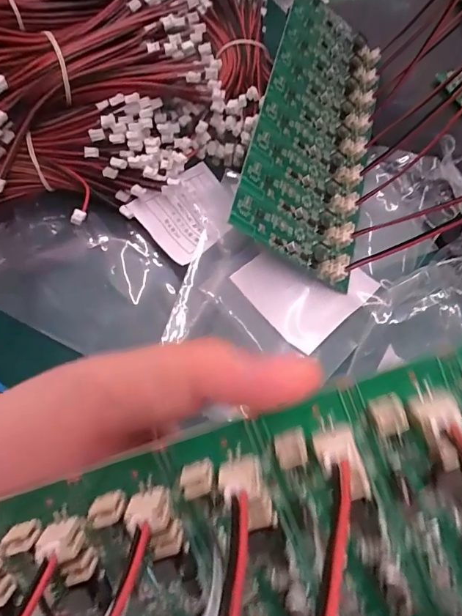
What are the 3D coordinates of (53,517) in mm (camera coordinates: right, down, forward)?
(-42, 50, 105)

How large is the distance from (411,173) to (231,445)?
0.719 feet

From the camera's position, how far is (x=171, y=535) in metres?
0.100

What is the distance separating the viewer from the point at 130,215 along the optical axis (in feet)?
0.787

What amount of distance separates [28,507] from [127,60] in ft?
0.755

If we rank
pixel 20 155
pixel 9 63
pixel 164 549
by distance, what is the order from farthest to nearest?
pixel 20 155
pixel 9 63
pixel 164 549

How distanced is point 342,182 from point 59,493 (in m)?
0.222

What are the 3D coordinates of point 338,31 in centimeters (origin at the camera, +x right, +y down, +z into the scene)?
(7.2, -18.6, 28.9)

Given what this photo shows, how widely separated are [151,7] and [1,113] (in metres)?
0.104

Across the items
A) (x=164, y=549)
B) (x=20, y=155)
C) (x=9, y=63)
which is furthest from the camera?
(x=20, y=155)

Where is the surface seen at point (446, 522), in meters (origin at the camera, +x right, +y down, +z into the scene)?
(0.049, 0.049, 0.100)

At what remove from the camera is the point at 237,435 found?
10.0 centimetres

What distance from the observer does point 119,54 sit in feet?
0.778

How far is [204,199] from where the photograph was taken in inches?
10.01

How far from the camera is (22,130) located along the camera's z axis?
9.11 inches

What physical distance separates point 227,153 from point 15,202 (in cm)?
13.0

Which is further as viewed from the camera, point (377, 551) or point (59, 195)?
point (59, 195)

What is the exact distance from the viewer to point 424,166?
0.841 ft

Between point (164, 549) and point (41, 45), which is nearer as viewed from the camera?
point (164, 549)

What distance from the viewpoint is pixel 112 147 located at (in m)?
0.236

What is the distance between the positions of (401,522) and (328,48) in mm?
281

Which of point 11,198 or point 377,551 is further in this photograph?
point 11,198

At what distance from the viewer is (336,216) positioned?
0.249 metres
